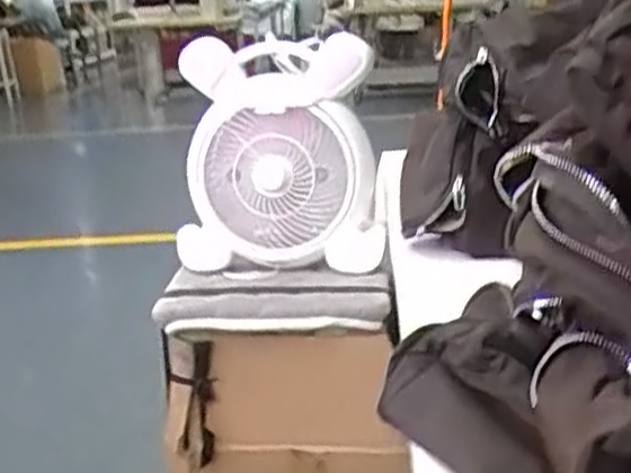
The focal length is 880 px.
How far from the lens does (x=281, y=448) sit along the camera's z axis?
1.021 meters

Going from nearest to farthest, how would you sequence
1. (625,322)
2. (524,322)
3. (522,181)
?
(625,322), (522,181), (524,322)

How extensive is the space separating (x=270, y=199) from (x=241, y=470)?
32.3 cm

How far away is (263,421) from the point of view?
101.9 cm

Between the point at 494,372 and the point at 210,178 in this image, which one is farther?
the point at 210,178

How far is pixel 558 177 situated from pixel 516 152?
2.30 inches

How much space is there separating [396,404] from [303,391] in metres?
0.488

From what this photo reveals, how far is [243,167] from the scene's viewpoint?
1079mm

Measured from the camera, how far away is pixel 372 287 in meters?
1.042

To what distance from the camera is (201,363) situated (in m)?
1.007

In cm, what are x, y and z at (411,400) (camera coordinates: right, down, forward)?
(5.8, 9.8, 52.5)

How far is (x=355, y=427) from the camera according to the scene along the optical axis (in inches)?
39.41

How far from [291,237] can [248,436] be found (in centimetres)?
24.4

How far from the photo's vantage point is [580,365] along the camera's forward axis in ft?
1.465

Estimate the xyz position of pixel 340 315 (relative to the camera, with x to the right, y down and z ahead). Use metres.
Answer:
(0.029, 0.090, 1.003)

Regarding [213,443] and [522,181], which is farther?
[213,443]

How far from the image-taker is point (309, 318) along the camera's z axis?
39.11 inches

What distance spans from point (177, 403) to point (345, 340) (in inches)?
8.25

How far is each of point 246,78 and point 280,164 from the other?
116mm

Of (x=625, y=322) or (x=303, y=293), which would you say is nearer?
(x=625, y=322)

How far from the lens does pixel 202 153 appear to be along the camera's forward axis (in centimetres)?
110.2

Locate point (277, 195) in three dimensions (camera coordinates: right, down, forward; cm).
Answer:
(-4.6, -5.0, 107.2)

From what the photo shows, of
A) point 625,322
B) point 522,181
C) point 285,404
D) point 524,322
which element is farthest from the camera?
point 285,404
